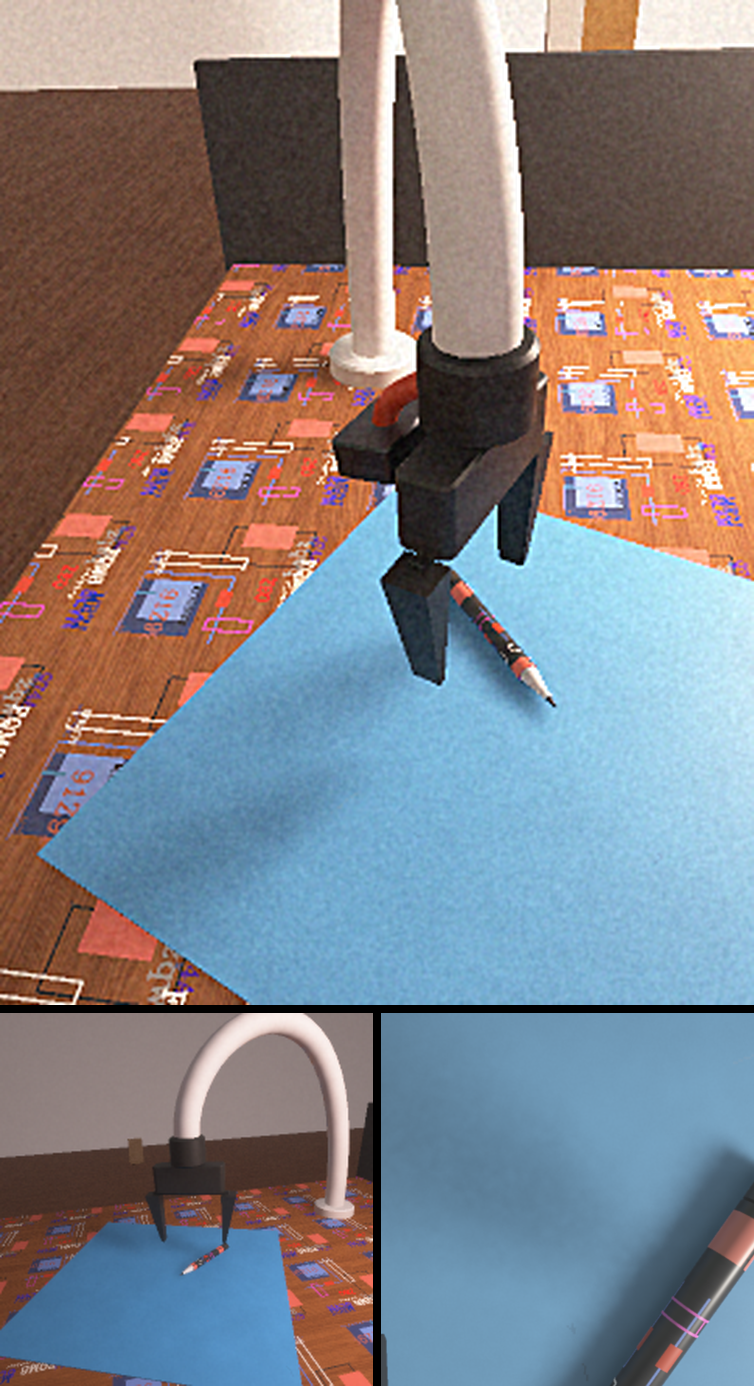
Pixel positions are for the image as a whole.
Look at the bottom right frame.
**Question:** In the picture from the camera on the wrist, what's the up/down difference between the marker seen at 686,1315 and the gripper's direction line? Use centimetres. Number only. Positive means down.
**Answer:** -0.6

**Question:** Looking at the image, how far left or right of the fingertips is the marker seen at 686,1315? Use centimetres. Number only. Positive means right.
**Answer:** +2.6

